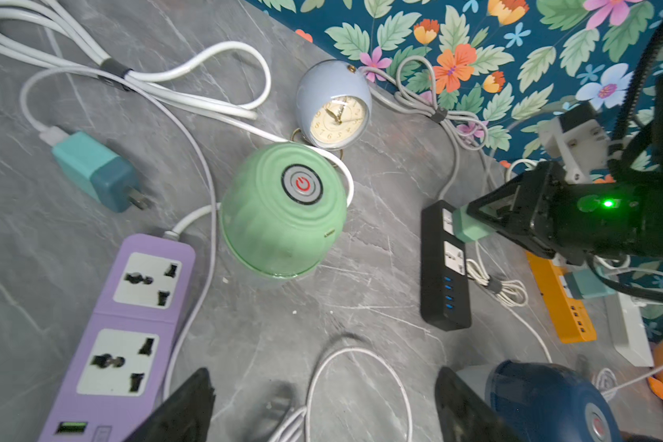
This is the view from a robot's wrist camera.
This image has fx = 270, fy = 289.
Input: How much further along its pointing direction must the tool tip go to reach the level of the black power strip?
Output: 7.9 inches more.
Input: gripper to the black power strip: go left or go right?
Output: Right, no doubt.
